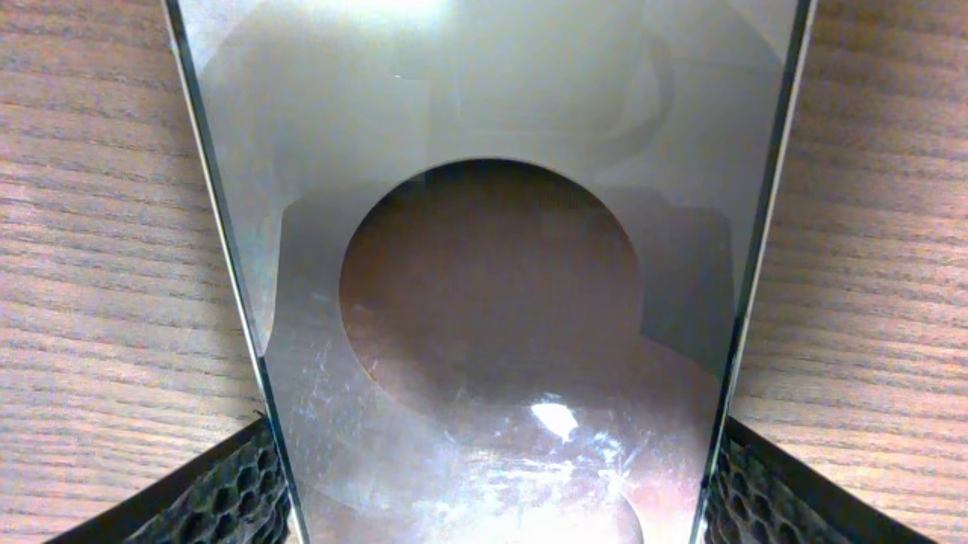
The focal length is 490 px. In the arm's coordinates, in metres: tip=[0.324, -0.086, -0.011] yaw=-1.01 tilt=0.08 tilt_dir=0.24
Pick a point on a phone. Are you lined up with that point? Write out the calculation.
Phone: pixel (499, 302)
Where the gripper would land: (482, 446)
Gap right in the picture ≈ 0.002 m
Gap up in the picture ≈ 0.033 m
Picture right, in the arm's axes = (cos(yaw), sin(yaw)) = (cos(-1.01), sin(-1.01)) = (0.532, -0.847)
Picture up, in the arm's axes = (-sin(yaw), cos(yaw)) = (0.847, 0.532)
Move = gap right × picture right + gap up × picture up = 0.002 × (0.532, -0.847) + 0.033 × (0.847, 0.532) = (0.029, 0.016) m
Target = tip + move = (0.324, -0.086) + (0.029, 0.016) = (0.353, -0.070) m
Length of the move = √(0.029² + 0.016²) = 0.033 m
Lined up (within 0.02 m)? 0.033 ≥ 0.02, so no
